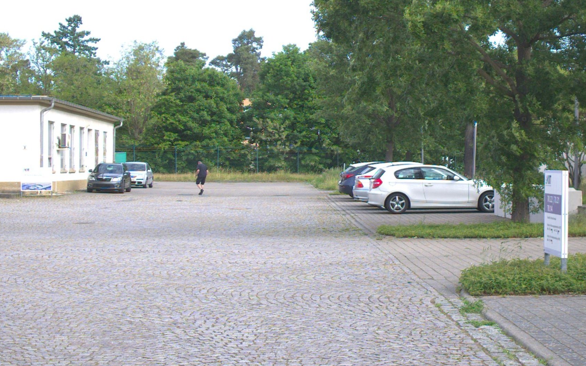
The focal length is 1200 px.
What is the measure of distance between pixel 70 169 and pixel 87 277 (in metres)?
41.9

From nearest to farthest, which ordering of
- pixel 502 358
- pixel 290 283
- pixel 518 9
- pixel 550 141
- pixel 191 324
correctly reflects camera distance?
pixel 502 358 → pixel 191 324 → pixel 290 283 → pixel 518 9 → pixel 550 141

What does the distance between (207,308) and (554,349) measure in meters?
4.16

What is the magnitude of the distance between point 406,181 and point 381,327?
920 inches

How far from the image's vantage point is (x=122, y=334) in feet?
34.8

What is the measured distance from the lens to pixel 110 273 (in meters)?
16.2

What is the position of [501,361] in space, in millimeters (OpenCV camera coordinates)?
(1566, 1329, 8990)

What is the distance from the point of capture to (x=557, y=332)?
10.4 meters

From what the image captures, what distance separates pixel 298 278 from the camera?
50.9 feet

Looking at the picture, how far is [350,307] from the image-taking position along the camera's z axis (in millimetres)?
12318

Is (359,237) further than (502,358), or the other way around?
(359,237)

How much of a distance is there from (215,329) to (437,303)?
9.26 ft

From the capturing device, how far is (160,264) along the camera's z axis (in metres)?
17.2

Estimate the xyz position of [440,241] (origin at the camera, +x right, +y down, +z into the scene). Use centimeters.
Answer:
(269, 106, 2186)

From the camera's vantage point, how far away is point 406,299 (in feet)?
42.3

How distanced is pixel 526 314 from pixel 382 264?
584 centimetres

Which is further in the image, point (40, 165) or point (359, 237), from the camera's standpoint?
point (40, 165)

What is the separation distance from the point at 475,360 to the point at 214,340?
7.68ft

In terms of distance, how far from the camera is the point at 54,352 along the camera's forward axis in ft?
31.4

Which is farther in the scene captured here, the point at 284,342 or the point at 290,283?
the point at 290,283

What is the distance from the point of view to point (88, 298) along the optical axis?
1325 centimetres

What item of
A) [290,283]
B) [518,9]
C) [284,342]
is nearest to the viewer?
[284,342]

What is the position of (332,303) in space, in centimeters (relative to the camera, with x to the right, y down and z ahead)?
(42, 126, 1267)
